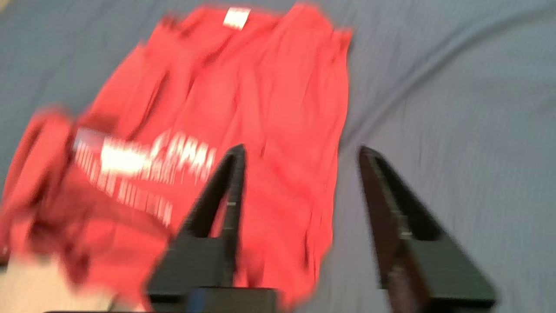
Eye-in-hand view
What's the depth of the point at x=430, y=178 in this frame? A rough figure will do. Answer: ~10 inches.
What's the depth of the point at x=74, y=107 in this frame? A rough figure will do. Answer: ~14 inches.
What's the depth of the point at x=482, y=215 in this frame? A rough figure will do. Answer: ~10 inches.
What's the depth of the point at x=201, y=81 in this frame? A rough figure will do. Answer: ~13 inches.
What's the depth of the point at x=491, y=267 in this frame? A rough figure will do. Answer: ~9 inches.
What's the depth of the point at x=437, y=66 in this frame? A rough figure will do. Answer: ~12 inches.
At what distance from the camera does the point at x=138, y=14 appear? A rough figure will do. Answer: ~15 inches.
